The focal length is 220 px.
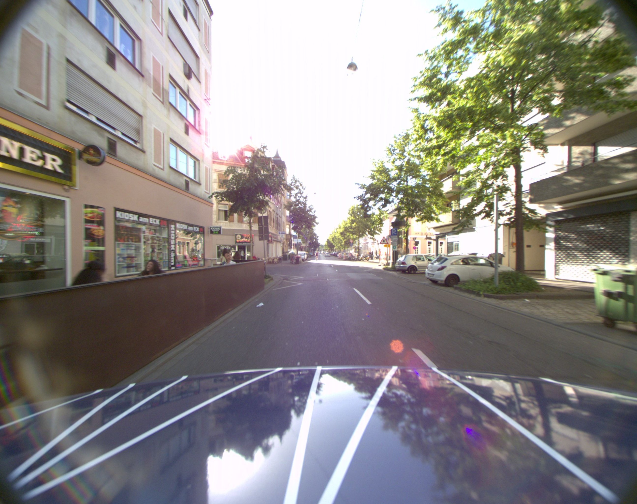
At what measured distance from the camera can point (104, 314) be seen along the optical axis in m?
2.54

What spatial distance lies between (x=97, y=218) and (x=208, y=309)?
5.06 meters

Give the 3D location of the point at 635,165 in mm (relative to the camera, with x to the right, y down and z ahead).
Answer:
(11008, -3101, 7799)

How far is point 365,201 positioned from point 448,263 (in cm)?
1076

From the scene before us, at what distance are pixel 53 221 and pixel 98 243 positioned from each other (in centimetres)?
104

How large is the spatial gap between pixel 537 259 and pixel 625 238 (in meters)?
6.92

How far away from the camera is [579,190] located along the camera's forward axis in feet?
31.2

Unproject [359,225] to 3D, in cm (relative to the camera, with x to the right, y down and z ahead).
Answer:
(728, -526, 4053)

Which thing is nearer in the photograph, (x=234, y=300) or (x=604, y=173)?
(x=234, y=300)

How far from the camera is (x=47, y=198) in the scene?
18.1 feet

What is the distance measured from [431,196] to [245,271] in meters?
15.5

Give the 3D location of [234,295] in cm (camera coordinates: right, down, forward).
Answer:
(-244, 118, 639)

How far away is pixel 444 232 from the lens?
73.2 feet

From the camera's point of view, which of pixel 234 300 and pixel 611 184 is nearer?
pixel 234 300

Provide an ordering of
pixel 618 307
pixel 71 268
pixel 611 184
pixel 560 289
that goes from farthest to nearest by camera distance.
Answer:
pixel 560 289, pixel 611 184, pixel 71 268, pixel 618 307

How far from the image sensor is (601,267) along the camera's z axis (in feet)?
32.3

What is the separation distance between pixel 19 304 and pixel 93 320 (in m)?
5.00

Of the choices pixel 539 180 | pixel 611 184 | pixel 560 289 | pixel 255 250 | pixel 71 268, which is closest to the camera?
pixel 71 268

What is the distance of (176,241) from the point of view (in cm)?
1055

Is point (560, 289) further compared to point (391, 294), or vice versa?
point (560, 289)

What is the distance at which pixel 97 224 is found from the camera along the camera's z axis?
6.67 meters

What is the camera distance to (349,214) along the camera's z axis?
145ft

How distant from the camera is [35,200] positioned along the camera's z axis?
17.4 feet
